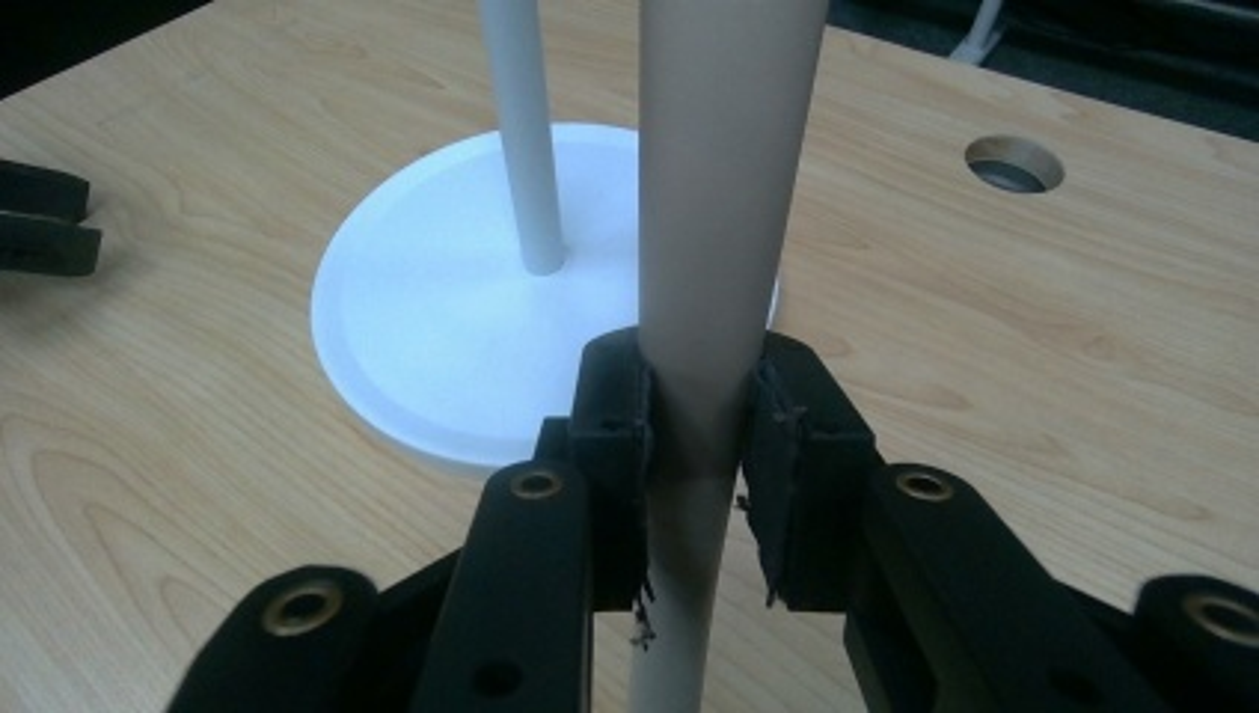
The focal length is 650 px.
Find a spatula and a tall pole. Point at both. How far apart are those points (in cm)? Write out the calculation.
Spatula: pixel (720, 191), depth ≈ 7.0 cm
Tall pole: pixel (524, 135), depth ≈ 24.1 cm
Gap in the image plane ≈ 8.1 cm
Depth gap = 24.1 − 7.0 = 17.1 cm
Distance = √(gap in the image plane² + depth gap²) = √(8.1² + 17.1²) = 18.9 cm
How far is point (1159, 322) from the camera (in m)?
0.279
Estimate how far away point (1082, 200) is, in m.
0.328
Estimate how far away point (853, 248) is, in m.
0.311
